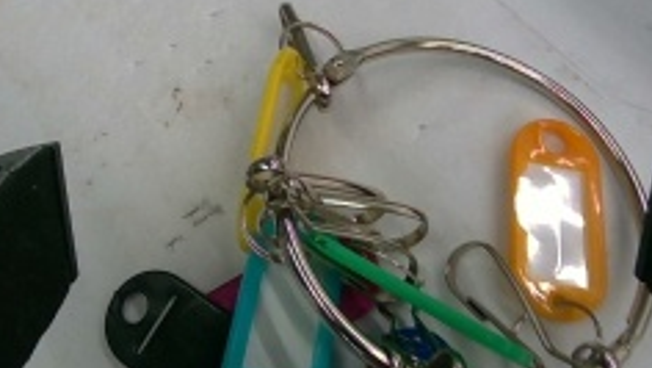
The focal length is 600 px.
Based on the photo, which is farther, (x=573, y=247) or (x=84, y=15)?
(x=84, y=15)

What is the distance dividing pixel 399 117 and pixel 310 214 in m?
0.048

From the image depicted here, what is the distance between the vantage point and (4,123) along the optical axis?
15.5 centimetres

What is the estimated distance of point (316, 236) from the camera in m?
0.118

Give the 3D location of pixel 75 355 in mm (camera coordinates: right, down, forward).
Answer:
(-56, 38, 134)

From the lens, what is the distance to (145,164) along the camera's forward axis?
0.495 ft

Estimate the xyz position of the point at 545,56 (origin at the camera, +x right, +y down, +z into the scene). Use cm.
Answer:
(5.9, -3.4, 16.2)

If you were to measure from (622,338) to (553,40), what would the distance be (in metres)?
0.078

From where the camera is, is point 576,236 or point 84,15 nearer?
point 576,236

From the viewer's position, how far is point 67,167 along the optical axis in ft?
0.495

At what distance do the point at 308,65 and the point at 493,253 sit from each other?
0.196ft

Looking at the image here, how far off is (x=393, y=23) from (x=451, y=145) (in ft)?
0.130

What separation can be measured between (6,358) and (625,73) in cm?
15.5

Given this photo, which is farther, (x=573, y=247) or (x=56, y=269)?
(x=573, y=247)

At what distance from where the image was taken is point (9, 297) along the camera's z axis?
7.4 centimetres

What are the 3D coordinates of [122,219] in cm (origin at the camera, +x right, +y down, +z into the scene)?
(-5.0, 0.9, 14.6)

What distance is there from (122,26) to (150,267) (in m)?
0.072

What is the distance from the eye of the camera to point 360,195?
14.0 cm

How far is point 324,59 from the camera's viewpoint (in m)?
0.162

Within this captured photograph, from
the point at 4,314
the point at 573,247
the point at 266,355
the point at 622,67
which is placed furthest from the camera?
the point at 622,67

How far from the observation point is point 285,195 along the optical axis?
0.383 ft

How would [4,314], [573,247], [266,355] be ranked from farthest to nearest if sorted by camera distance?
1. [573,247]
2. [266,355]
3. [4,314]

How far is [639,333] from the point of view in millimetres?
135
